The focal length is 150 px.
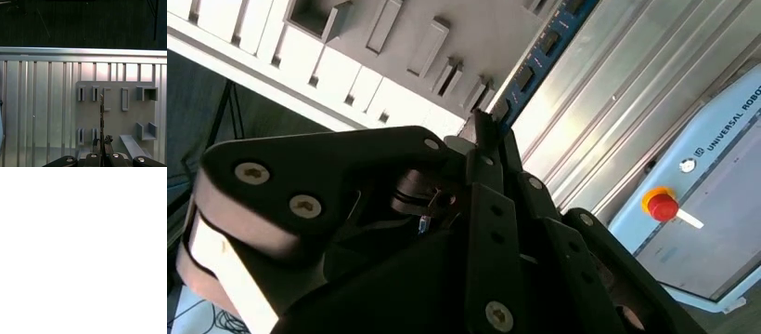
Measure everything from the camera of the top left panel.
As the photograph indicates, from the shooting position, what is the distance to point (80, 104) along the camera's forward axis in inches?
14.84

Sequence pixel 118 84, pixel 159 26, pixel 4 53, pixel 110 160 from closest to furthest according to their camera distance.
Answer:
pixel 110 160, pixel 118 84, pixel 4 53, pixel 159 26

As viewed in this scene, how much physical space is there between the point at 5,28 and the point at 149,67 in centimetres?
121.6

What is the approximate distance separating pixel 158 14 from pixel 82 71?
1.12m

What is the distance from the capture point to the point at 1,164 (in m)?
0.39

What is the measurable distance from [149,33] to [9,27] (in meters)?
1.13

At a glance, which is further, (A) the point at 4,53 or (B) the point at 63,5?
(B) the point at 63,5

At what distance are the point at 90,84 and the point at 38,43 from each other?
94.2 cm

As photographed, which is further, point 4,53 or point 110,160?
point 4,53

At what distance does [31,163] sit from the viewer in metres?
0.39

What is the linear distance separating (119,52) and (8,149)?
392 mm

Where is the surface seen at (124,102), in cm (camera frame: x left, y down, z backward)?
(-10.4, 4.8, -36.2)

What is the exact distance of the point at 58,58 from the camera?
38.7 cm

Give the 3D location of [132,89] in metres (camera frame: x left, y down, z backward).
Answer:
(-0.128, 0.016, -0.370)

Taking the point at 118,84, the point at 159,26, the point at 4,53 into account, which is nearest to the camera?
the point at 118,84

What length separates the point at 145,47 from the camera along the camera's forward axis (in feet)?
3.74

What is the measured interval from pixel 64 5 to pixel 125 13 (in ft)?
1.63

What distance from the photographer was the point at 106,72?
1.247ft

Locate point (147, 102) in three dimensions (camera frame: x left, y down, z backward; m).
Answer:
(-0.169, 0.049, -0.368)

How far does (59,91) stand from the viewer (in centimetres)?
38.6

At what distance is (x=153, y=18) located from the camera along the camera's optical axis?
1146 millimetres

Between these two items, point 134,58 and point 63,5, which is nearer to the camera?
point 134,58

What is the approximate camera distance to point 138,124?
0.35 meters
